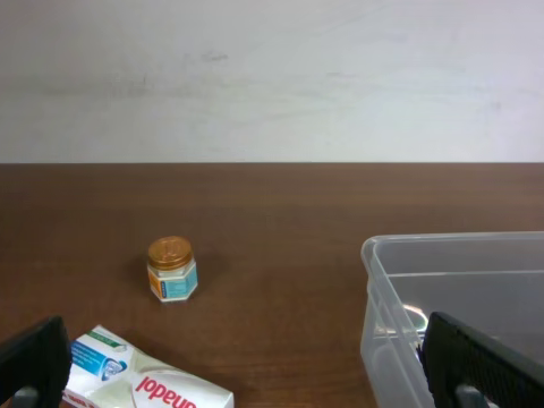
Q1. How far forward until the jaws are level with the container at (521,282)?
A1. 6.4 inches

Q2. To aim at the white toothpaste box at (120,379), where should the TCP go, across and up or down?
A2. Left: 3.3 inches, down: 5.3 inches

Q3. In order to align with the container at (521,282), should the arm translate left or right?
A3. Right

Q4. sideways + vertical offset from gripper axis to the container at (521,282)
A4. Right: 8.5 inches, down: 4.3 inches

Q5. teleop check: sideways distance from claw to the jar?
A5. Left: 2.7 inches

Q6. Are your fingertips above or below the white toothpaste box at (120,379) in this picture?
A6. Above

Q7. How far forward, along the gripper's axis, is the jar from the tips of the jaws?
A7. 7.8 inches

